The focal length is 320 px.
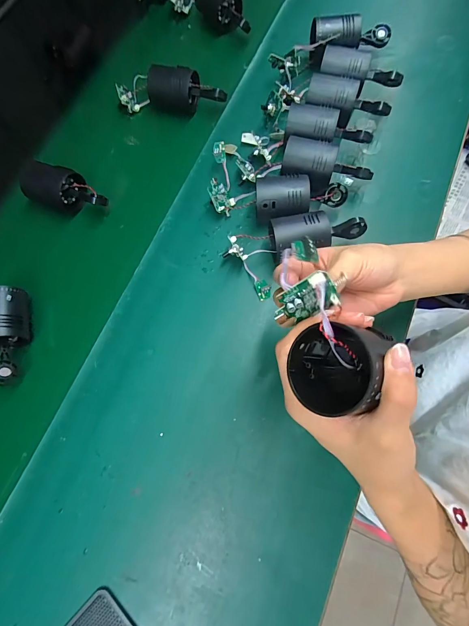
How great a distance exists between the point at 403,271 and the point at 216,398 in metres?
0.236

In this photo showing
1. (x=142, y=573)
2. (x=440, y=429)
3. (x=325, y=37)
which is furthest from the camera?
(x=325, y=37)

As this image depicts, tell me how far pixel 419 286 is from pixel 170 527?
0.343 meters

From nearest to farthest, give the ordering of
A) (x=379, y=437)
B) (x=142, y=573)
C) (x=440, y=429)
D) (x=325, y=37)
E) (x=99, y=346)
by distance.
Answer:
(x=379, y=437) < (x=440, y=429) < (x=142, y=573) < (x=99, y=346) < (x=325, y=37)

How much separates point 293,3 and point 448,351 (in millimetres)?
655

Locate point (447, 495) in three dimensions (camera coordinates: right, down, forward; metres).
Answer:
(0.160, 0.136, 0.241)

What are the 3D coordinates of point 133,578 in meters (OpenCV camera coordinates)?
(-0.103, 0.271, 0.328)

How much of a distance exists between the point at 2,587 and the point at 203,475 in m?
0.231

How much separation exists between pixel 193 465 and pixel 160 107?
0.527 meters

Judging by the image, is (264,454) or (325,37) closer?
(264,454)

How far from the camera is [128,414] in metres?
0.377

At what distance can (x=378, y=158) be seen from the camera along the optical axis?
1.515ft

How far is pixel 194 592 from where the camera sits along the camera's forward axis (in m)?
0.320

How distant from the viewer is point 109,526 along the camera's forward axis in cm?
34.1

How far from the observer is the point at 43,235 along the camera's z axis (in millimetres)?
498

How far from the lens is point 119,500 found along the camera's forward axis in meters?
0.348

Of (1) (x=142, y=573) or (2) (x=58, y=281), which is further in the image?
(2) (x=58, y=281)

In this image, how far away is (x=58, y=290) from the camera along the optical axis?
1.619ft

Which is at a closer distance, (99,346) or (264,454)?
(264,454)

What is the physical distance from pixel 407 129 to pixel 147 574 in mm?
654

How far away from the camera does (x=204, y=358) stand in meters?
0.395

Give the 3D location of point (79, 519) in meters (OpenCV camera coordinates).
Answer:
(-0.167, 0.222, 0.346)

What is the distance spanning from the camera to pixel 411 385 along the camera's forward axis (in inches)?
6.53
